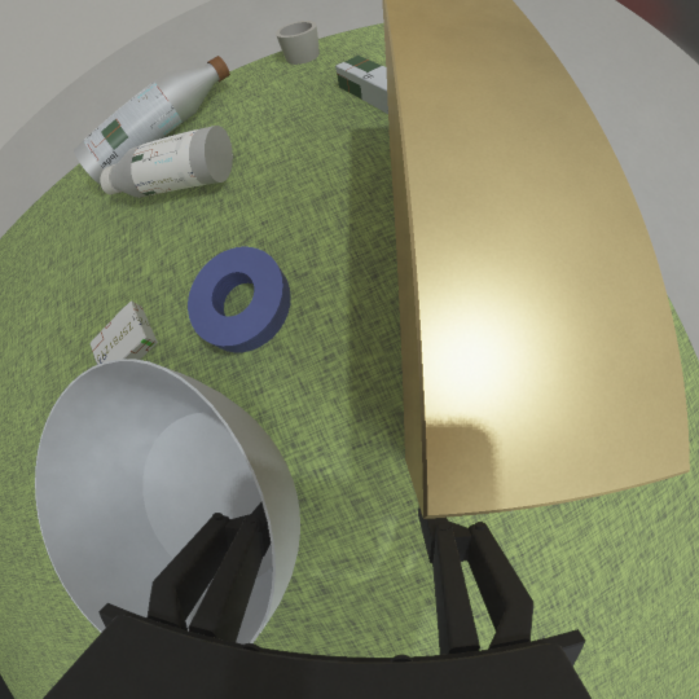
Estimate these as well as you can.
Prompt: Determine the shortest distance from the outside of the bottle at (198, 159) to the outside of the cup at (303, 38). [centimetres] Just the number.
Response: 15.2

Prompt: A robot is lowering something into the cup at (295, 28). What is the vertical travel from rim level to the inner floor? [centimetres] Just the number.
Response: 3.9

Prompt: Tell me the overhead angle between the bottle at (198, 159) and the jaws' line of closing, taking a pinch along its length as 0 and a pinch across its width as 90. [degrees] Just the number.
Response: 2

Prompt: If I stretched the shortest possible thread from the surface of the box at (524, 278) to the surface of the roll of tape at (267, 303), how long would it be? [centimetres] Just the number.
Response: 7.4

